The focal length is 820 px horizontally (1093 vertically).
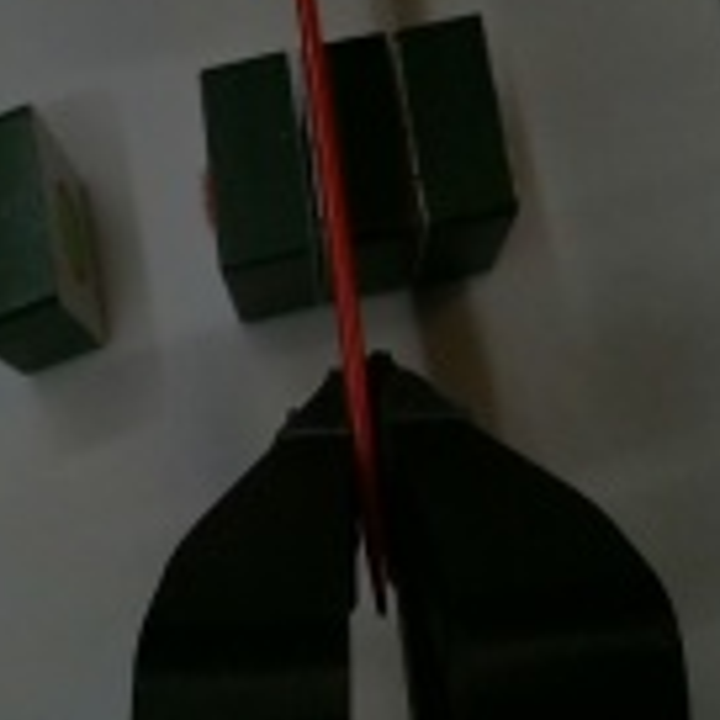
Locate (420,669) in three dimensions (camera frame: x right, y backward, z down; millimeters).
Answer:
(8, -113, 31)

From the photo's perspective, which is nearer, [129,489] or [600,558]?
[600,558]

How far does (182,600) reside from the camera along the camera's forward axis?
0.078 m

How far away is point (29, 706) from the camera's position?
0.179 m

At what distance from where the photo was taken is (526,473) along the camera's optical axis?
9.7cm

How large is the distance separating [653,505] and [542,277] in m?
0.044

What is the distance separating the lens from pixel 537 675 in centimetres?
7.4

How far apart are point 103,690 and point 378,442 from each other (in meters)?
0.099

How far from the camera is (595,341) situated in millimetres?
188

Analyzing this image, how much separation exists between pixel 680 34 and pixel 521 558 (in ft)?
0.492

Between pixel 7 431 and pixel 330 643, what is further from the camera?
pixel 7 431

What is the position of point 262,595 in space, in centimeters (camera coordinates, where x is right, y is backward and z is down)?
(-0.9, -7.9, 1.7)

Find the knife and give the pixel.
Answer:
(309, 13)

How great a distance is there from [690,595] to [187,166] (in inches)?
5.29

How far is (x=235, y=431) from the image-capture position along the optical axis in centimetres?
18.6

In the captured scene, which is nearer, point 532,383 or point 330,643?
point 330,643

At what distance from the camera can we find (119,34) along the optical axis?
199 mm

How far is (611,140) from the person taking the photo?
0.194 metres
